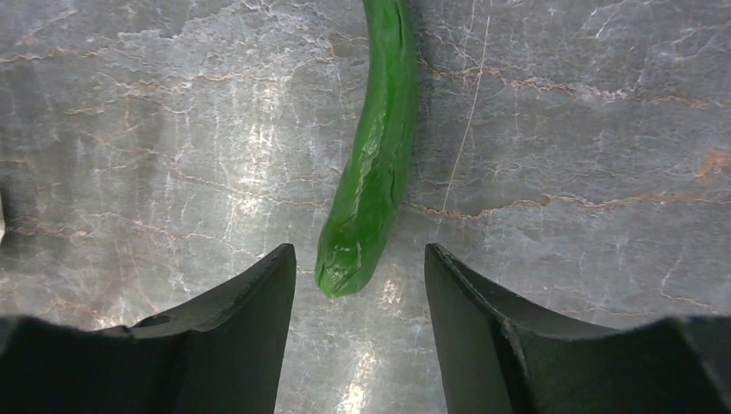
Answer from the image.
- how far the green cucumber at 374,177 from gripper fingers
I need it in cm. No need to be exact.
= 3
